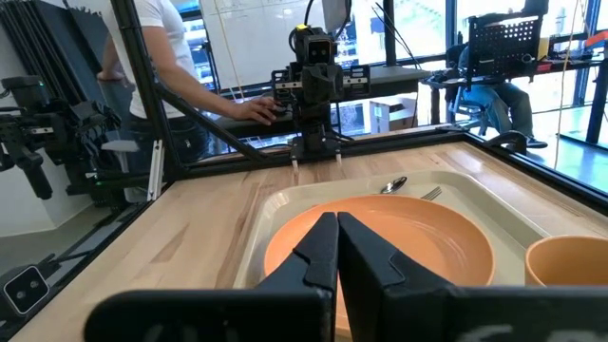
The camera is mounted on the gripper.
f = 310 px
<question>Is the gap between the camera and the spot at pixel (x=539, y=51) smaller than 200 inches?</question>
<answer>yes</answer>
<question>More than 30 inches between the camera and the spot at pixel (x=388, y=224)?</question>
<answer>no</answer>
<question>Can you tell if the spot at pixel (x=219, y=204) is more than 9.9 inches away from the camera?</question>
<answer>yes</answer>
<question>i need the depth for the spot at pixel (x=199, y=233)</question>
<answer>Its depth is about 20.0 inches.</answer>
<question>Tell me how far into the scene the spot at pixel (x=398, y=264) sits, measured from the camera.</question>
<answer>It's about 2.7 inches away.</answer>
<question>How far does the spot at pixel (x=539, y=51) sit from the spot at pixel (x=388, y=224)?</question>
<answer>Looks like 101.6 inches.</answer>
